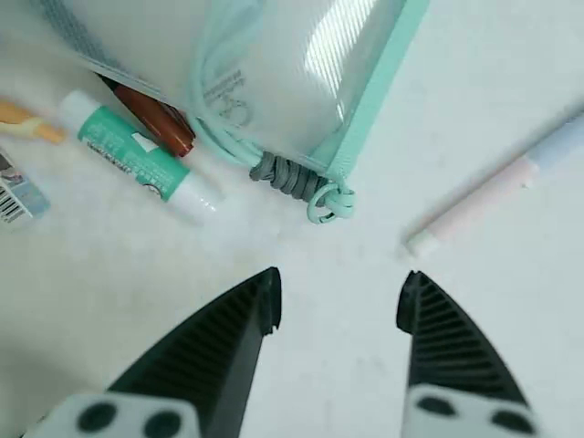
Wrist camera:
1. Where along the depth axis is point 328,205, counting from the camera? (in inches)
7.9 in
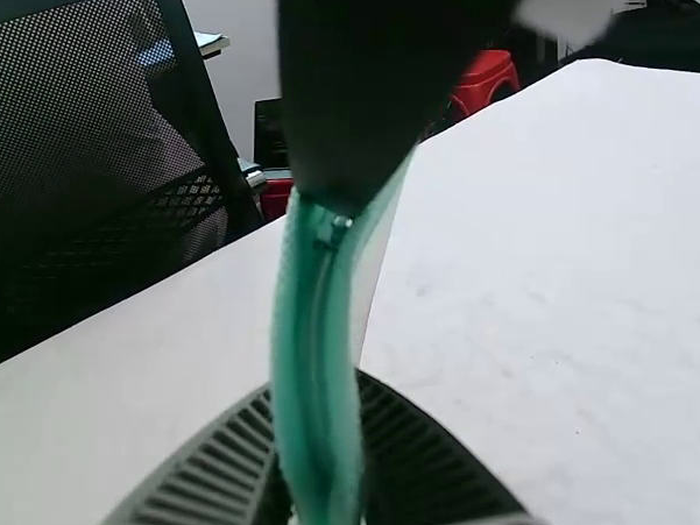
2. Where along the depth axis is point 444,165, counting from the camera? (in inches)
21.9 in
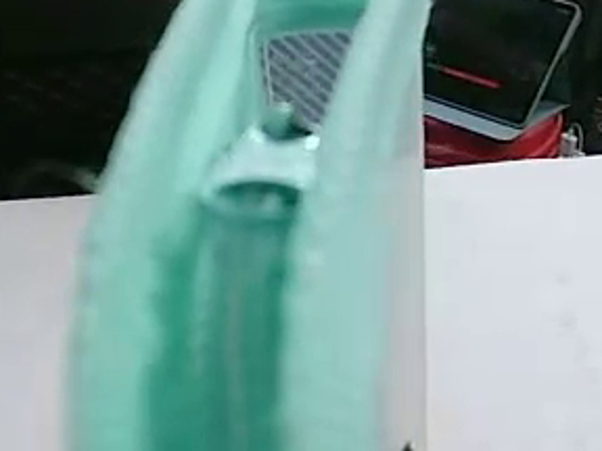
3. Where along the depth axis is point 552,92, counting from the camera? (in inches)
61.2 in
